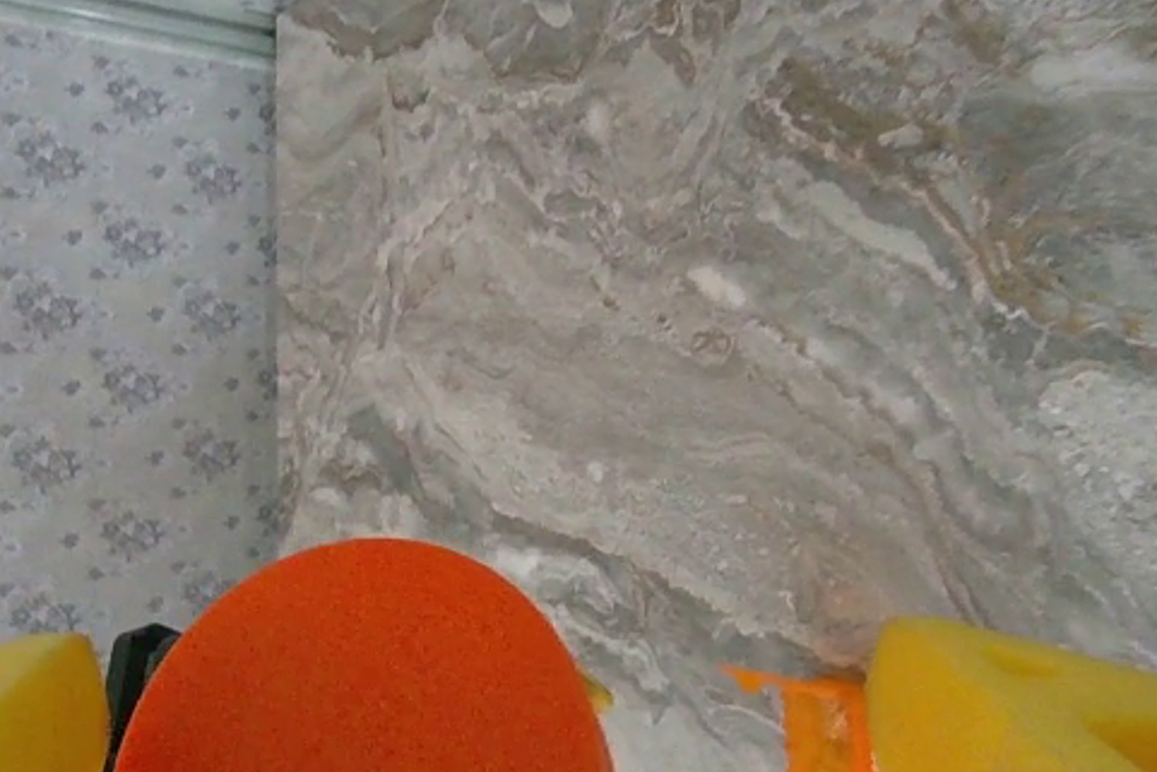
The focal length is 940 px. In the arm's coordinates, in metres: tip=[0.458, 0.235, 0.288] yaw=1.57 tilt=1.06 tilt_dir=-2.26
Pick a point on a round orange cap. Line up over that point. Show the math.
Round orange cap: at (364, 737)
Going straight down, the gripper lands at: (485, 671)
Offset right in the image ≈ -0.006 m
Offset up in the image ≈ -0.006 m
Image right, in the arm's axes = (cos(yaw), sin(yaw)) = (cos(1.57), sin(1.57)) = (0.001, 1.000)
Image up, in the arm's axes = (-sin(yaw), cos(yaw)) = (-1.000, 0.001)
Move = offset right * image right + offset up * image up = -0.006 * (0.001, 1.000) + (-0.006) * (-1.000, 0.001) = (0.006, -0.006) m
New position = tip + move = (0.458, 0.235) + (0.006, -0.006) = (0.464, 0.229) m
Length of the move = sqrt(0.006^2 + (-0.006)^2) = 0.008 m
Lined up already (within 0.02 m)? 0.008 < 0.02, so yes
